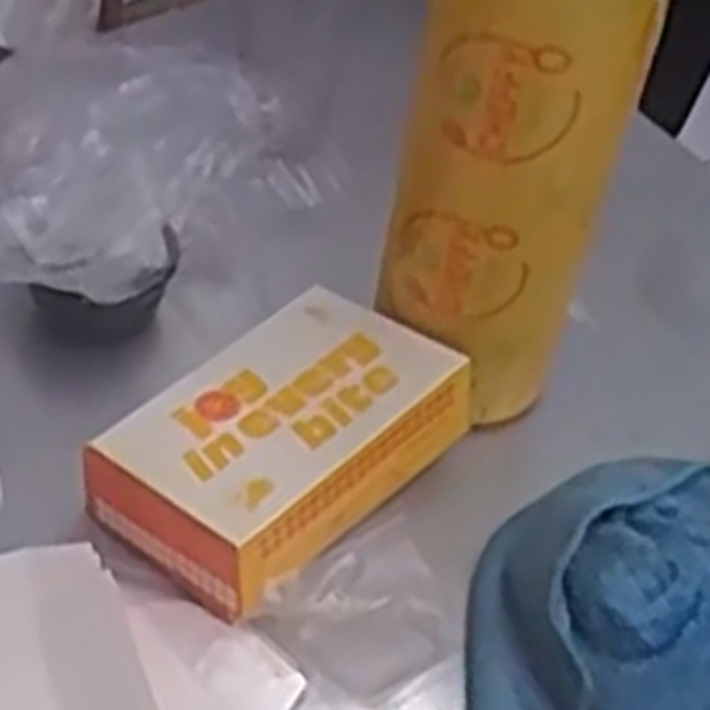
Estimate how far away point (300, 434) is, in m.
0.757
